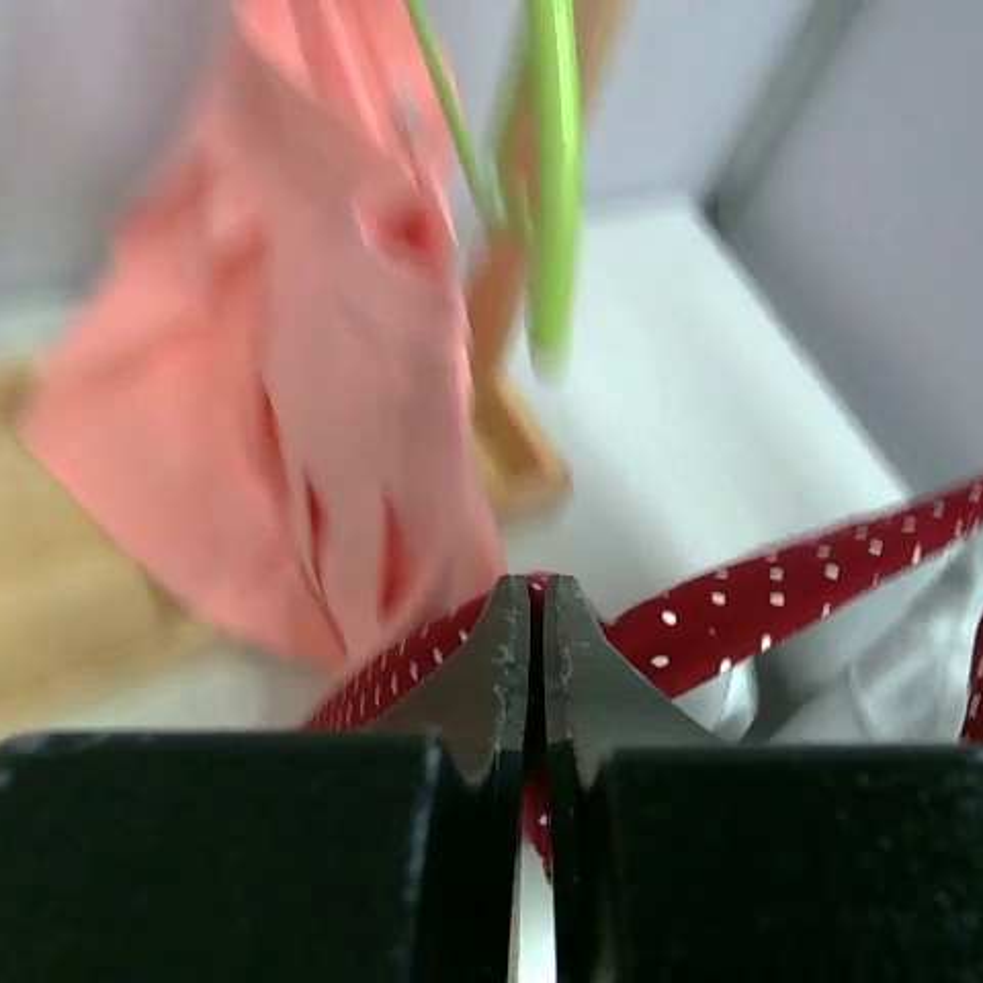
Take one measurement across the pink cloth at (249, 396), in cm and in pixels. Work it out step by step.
Real span: about 33.7 cm
Edges: (210, 83), (281, 652)
Apparent span = sqrt((281 - 210)^2 + (652 - 83)^2) = 573 px
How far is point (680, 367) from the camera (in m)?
0.755
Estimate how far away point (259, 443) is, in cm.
53.0
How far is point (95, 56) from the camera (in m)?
0.489
